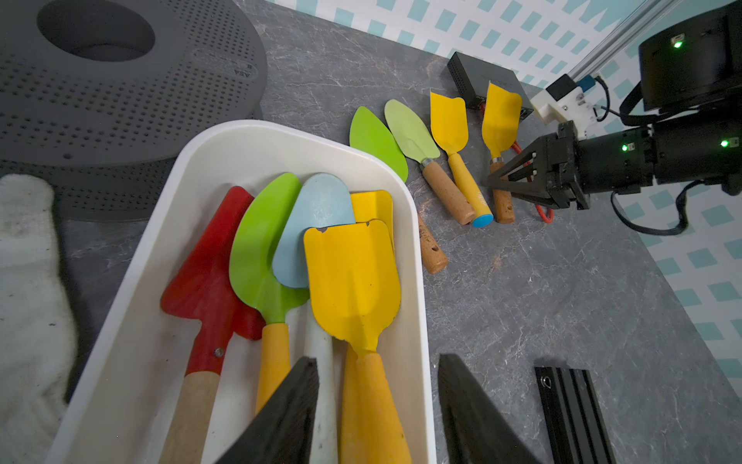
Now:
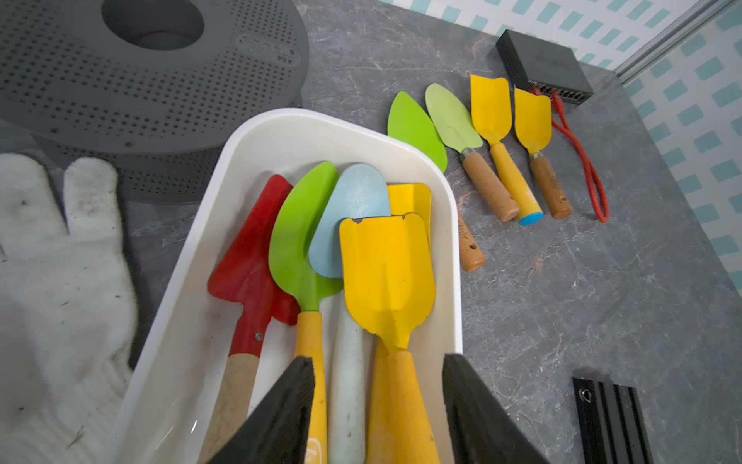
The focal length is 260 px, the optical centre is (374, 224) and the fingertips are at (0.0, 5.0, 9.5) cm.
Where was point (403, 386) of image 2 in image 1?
[372, 388]
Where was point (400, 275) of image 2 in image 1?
[366, 280]
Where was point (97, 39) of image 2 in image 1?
[32, 49]
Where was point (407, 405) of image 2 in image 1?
[377, 406]
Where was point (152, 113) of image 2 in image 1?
[95, 124]
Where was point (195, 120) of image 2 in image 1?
[145, 131]
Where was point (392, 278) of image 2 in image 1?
[359, 284]
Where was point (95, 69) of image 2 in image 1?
[28, 79]
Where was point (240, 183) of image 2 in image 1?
[196, 197]
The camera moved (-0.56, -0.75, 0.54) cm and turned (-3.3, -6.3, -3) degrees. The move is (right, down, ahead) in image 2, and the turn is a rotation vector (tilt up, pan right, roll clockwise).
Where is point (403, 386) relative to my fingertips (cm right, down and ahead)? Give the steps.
In image 1: (372, 388)
Lens distortion: small
Corrected for the turn = (372, 388) rotated by (3.3, 6.3, 3) degrees = (392, 369)
Disparity in y = 369 - 386 = -17 px
Pixels from centre = 369 - 224 = 145 px
Depth = (focal length × move down - pixels from centre × move ahead) / disparity = (260 × (-0.75) - 145 × 0.54) / (-17) = (-195 - 78.3) / (-17) = -273.3 / (-17) = 16.1 cm
Right of the camera ≈ 1.8 cm
Down from the camera ≈ 9.4 cm
Offset = (right, down, depth) - fingertips = (1.8, 9.4, 16.1) - (0.0, 5.0, 9.5) = (1.8, 4.4, 6.6) cm
Between the fingers? no
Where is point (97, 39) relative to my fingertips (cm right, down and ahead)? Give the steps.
In image 1: (32, 49)
Lens distortion: small
Corrected for the turn = (32, 49) rotated by (3.3, 6.3, 3) degrees = (98, 34)
Disparity in y = 34 - 39 = -5 px, too small to triangulate
Depth by eye ≈ 15.2 cm
Right of the camera ≈ -16.3 cm
Down from the camera ≈ -10.2 cm
Offset = (right, down, depth) - fingertips = (-16.3, -10.2, 15.2) - (0.0, 5.0, 9.5) = (-16.3, -15.2, 5.7) cm
Between the fingers? no
